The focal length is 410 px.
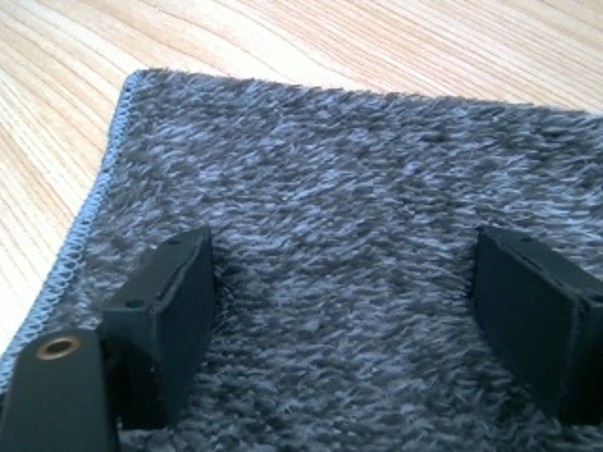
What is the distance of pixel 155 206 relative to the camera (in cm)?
10.9

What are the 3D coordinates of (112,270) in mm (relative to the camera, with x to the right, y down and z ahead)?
(-46, 11, 100)

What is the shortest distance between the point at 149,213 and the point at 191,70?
6.8 cm

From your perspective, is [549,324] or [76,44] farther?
[76,44]

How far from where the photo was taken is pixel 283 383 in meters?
0.09

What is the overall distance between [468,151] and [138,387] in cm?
10.1

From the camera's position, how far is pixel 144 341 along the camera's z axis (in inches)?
2.45

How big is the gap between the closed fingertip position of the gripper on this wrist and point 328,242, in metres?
0.01

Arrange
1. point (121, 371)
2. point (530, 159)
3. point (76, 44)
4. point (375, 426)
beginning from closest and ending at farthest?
point (121, 371), point (375, 426), point (530, 159), point (76, 44)

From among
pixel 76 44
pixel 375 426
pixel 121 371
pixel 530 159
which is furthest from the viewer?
pixel 76 44

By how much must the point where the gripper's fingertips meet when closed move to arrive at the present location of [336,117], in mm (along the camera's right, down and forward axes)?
(0, -40, 14)

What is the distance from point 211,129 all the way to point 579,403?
4.34 inches

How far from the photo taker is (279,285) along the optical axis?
0.321 ft

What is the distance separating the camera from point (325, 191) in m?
0.11

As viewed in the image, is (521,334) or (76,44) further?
(76,44)

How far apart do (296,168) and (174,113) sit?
1.75 inches

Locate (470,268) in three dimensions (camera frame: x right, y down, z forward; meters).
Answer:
(0.041, 0.010, 0.099)

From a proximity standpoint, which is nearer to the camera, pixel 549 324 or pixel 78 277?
pixel 549 324

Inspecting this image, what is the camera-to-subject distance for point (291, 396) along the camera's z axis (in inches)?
3.44

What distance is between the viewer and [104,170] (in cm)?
11.5

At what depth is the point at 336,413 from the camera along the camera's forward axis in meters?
0.09

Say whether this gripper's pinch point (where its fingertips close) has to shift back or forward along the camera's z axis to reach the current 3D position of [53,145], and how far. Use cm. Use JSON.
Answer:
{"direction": "forward", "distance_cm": 2.2}

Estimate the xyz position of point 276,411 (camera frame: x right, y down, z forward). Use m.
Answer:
(-0.005, 0.039, 0.086)

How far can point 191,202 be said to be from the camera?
11.0 centimetres

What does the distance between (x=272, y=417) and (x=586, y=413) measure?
0.188 ft

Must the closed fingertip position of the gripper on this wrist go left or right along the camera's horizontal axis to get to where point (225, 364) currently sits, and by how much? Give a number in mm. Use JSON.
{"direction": "left", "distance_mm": 28}

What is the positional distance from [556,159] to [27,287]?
149 mm
